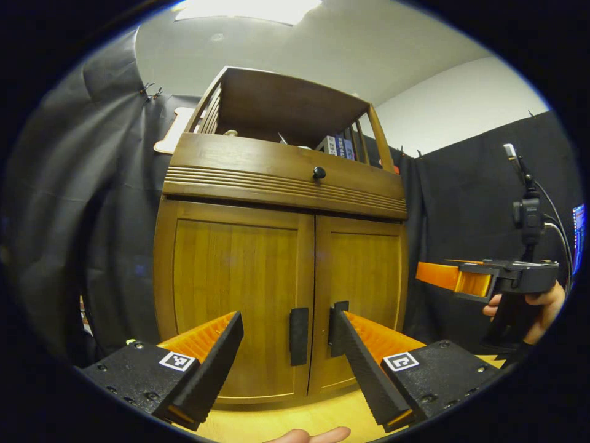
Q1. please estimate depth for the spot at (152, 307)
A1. Around 20.9 in.

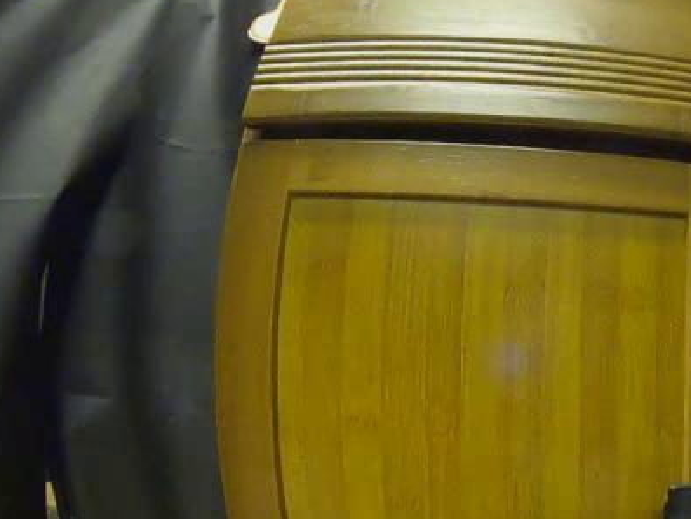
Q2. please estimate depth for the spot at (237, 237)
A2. Around 11.2 in.

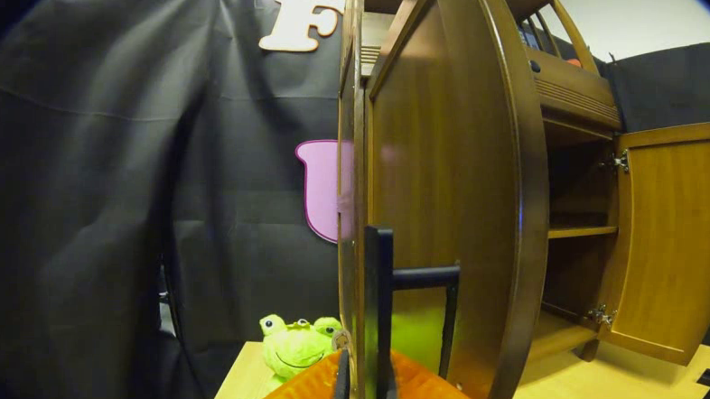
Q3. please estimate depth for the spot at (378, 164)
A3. Around 12.5 in.

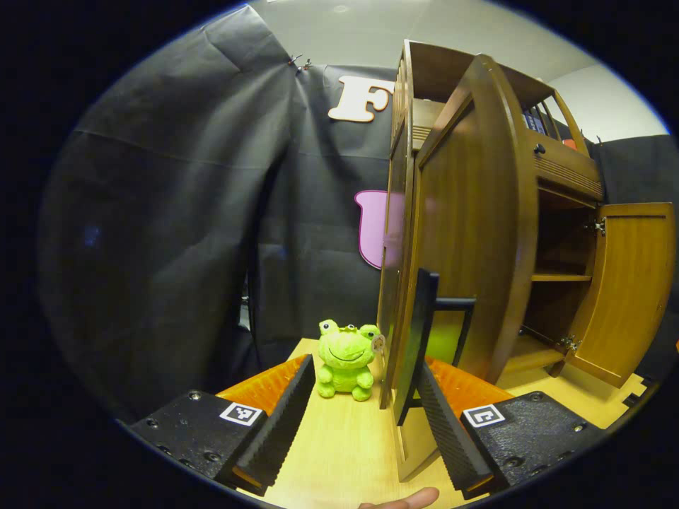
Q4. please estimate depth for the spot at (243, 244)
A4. Around 21.2 in.

